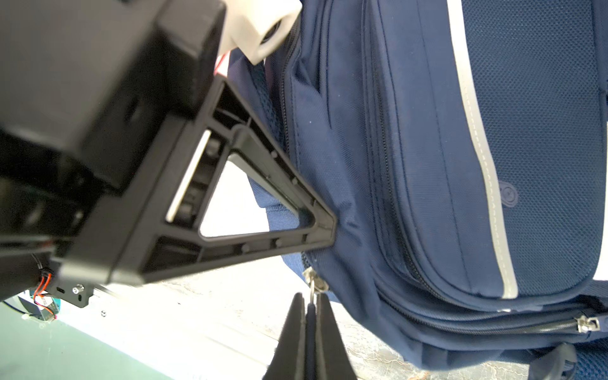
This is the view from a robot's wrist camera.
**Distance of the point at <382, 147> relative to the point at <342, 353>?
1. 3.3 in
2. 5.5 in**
1.

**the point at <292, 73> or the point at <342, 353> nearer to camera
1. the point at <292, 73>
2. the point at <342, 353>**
2.

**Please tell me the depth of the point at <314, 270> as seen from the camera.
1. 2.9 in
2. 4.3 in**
2.

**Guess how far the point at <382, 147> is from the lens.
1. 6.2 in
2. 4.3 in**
2.

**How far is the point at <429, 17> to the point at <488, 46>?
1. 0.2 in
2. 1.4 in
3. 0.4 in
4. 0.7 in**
2.

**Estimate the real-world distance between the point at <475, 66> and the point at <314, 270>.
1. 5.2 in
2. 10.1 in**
1.

